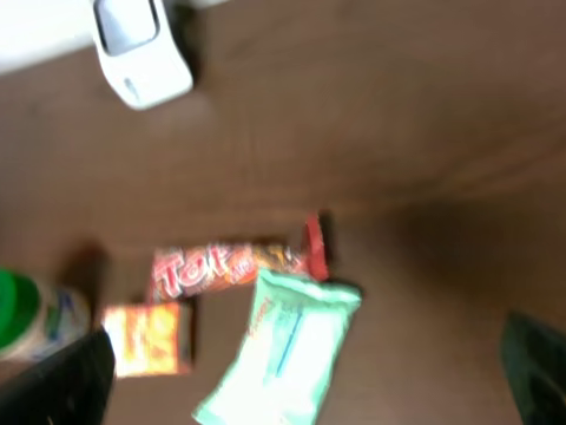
An arm moving in from the image's left side grabs the first object it reaches horizontally. Which is it, the bottle at (15, 319) or the snack packet at (270, 391)?
Answer: the bottle
Which way does the bottle at (15, 319) slide in the picture if it's pulled away from the snack packet at (270, 391), right or left?
Answer: left
Reading the image line by line, starting at the top like a page of text, which of the bottle at (15, 319) or the snack packet at (270, 391) comes later?
Answer: the snack packet
If a scanner read this picture from top to bottom, which of the snack packet at (270, 391) or the bottle at (15, 319) would get scanned first?
Answer: the bottle
